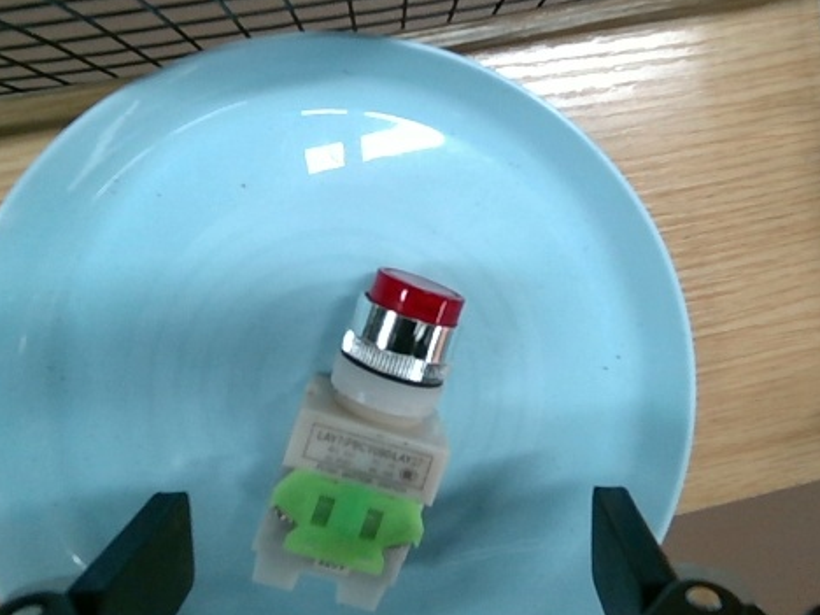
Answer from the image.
How far ahead of the fingertips, in the direction they point, is the wooden board @ (699, 83) in inches? Answer in a sentence. Along the gripper's pointing direction, the wooden board @ (699, 83) lies ahead of the fingertips by 1.4 in.
How far to the side of the end effector does the plate @ (162, 284) lie in inches? Answer in a sentence. To line the gripper up with the plate @ (162, 284), it needs to move 2.4 in to the left.
To aim at the red button @ (407, 293), where should the TCP go, across and up or down in inches? Answer in a sentence. To point right at the red button @ (407, 293), I need to shift 0.1 in to the right and 2.0 in up.
In the wrist camera image, what side-to-side and up-down translation aligns the tool tip with the wooden board @ (699, 83) in inches? Answer in a sentence. Aiming the tool tip at the wooden board @ (699, 83) without moving forward requires 3.3 in to the right and 4.2 in up.
Tell me the distance from the viewpoint to the red button @ (407, 293). Give it in inches. Answer in a sentence. The depth of the red button @ (407, 293) is 6.3 in.
